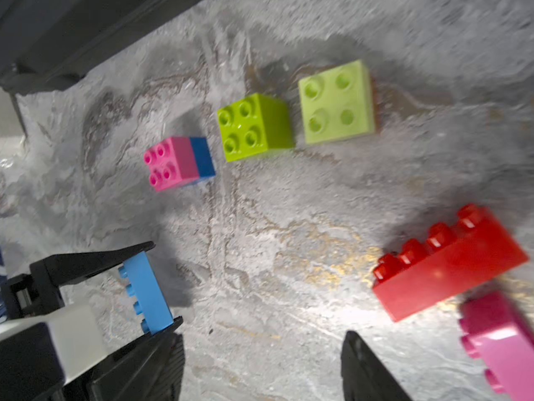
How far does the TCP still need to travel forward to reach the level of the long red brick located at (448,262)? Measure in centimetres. 3.7 cm
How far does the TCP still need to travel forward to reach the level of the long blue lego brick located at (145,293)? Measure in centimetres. 11.8 cm
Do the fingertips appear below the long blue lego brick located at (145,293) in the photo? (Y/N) Y
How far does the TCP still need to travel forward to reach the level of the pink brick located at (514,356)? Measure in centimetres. 1.5 cm
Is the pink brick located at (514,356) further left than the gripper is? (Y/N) N
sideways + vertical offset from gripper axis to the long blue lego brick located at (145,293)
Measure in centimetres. 10.5 cm left; 9.7 cm down
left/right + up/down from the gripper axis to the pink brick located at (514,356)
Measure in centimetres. 10.5 cm right; 2.4 cm down
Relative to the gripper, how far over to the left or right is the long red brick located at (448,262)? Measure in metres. 0.082 m right
